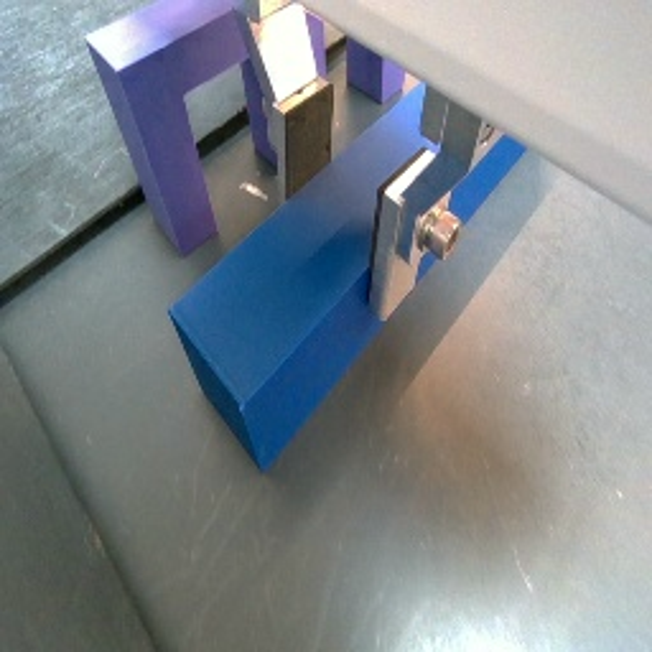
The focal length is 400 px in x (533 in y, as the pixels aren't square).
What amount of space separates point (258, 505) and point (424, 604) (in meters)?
0.056

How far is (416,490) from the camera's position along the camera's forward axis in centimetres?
13.1

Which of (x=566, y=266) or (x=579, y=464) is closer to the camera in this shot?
(x=579, y=464)

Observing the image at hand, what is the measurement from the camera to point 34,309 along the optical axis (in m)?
0.178

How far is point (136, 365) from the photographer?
16.0 centimetres

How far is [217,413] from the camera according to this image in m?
0.148

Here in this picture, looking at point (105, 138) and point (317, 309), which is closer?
point (317, 309)

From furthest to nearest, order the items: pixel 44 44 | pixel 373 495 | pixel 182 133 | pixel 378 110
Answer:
pixel 378 110
pixel 44 44
pixel 182 133
pixel 373 495

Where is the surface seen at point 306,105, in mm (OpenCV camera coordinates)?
(-4, -63, 150)

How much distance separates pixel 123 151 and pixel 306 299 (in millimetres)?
126

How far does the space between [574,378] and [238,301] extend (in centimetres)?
12.5

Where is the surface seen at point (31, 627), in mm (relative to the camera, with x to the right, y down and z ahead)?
(-73, 57, 101)

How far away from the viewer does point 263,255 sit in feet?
0.491

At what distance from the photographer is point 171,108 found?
0.153 meters

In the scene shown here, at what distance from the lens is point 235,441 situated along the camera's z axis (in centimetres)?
14.3

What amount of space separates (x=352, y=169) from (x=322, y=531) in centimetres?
11.0

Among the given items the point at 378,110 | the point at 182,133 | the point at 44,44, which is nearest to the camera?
the point at 182,133

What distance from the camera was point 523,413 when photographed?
142 millimetres

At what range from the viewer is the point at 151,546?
128 millimetres

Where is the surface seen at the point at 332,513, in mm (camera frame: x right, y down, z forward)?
(5, 45, 130)

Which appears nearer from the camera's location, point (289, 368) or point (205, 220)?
point (289, 368)

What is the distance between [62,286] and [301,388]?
12.2 cm

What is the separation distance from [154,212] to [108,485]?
10.1 centimetres
